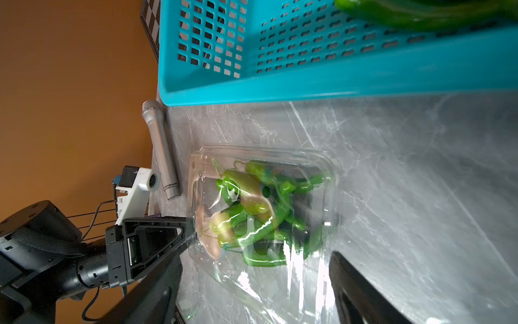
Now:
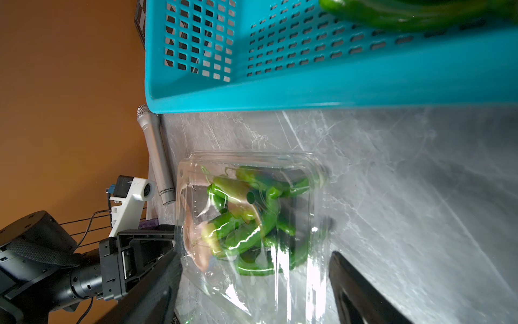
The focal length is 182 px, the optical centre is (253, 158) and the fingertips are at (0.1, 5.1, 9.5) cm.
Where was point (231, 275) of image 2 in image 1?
[241, 265]
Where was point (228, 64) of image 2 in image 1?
[238, 61]
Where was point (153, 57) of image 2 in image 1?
[167, 51]
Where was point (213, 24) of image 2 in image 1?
[225, 21]
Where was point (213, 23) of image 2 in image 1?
[225, 20]
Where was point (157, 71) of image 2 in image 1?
[171, 65]
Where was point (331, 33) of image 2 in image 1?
[344, 31]
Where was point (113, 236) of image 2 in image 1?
[119, 224]
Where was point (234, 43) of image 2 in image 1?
[244, 40]
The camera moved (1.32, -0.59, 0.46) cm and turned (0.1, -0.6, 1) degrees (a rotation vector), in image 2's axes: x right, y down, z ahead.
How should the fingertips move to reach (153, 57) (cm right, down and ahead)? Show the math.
In image 1: (167, 51)
Lens distortion: small
Corrected for the turn = (167, 51) rotated by (-0.1, 0.6, -1) degrees = (168, 53)
Shift in x = 168 − 153 = 15 px
Pixels from centre = 168 − 253 = -85 px
Depth = (focal length × move right − pixels from centre × move ahead) / shift = (182 × 1.32 − (-85) × 0.46) / 15 = (240.24 − (-39.1)) / 15 = 279.34 / 15 = 18.6 cm
Right of the camera ≈ -10.3 cm
Down from the camera ≈ -9.7 cm
From the fingertips = (right, down, depth) − fingertips = (-10.3, -9.7, 18.6) − (0.1, 5.1, 9.5) = (-10.4, -14.8, 9.1) cm
Would closing now pinch that exact spot? no
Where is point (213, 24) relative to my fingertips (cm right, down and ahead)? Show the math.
In image 1: (225, 21)
Lens distortion: small
Corrected for the turn = (225, 21) rotated by (-0.1, 0.6, -1) degrees = (225, 22)
Shift in x = 225 − 213 = 12 px
Pixels from centre = 225 − 253 = -28 px
Depth = (focal length × move right − pixels from centre × move ahead) / shift = (182 × 1.32 − (-28) × 0.46) / 12 = (240.24 − (-12.88)) / 12 = 253.12 / 12 = 21.1 cm
Right of the camera ≈ -4.6 cm
Down from the camera ≈ -14.4 cm
From the fingertips = (right, down, depth) − fingertips = (-4.6, -14.4, 21.1) − (0.1, 5.1, 9.5) = (-4.7, -19.5, 11.6) cm
Would closing now pinch that exact spot? no
